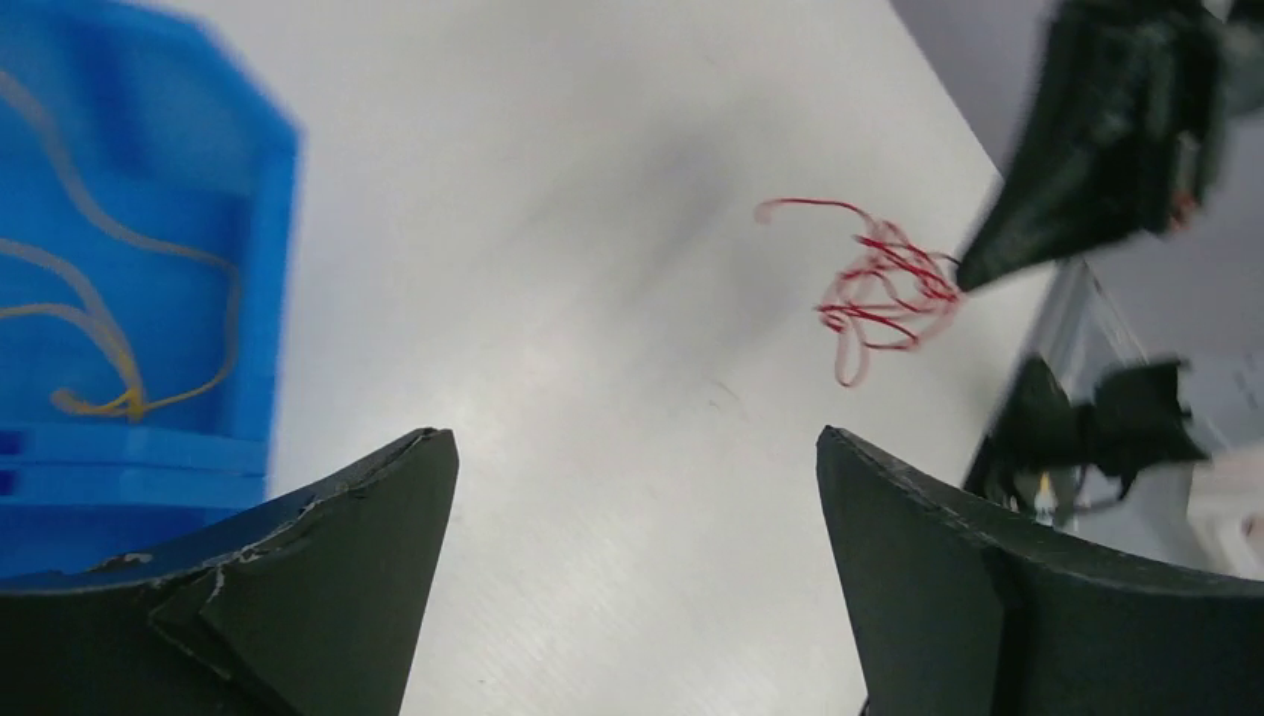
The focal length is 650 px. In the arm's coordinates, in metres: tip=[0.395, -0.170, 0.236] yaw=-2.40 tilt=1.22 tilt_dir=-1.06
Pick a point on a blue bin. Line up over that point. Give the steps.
Blue bin: pixel (182, 142)
Spot straight below the gripper: (416, 499)
Offset right in the picture ≈ -0.119 m
Offset up in the picture ≈ 0.138 m
Picture right, in the arm's axes = (cos(yaw), sin(yaw)) = (cos(-2.40), sin(-2.40)) = (-0.737, -0.675)
Picture up, in the arm's axes = (-sin(yaw), cos(yaw)) = (0.675, -0.737)
Move = offset right × picture right + offset up × picture up = -0.119 × (-0.737, -0.675) + 0.138 × (0.675, -0.737) = (0.181, -0.021) m
Target = tip + move = (0.395, -0.170) + (0.181, -0.021) = (0.576, -0.191) m
Length of the move = √(0.181² + (-0.021)²) = 0.182 m
Lined up already (within 0.02 m)? 0.182 ≥ 0.02, so no
